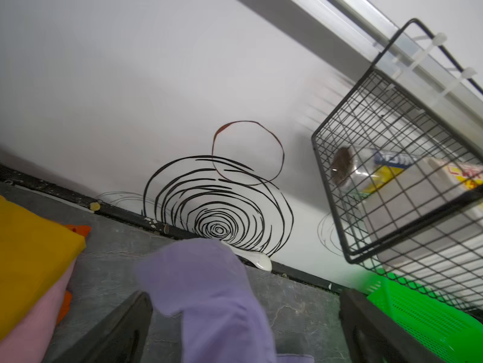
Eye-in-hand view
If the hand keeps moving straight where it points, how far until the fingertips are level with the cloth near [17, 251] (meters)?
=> 0.098
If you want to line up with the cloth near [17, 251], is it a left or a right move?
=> left
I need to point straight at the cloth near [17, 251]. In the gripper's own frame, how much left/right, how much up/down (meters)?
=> left: 0.238 and down: 0.067
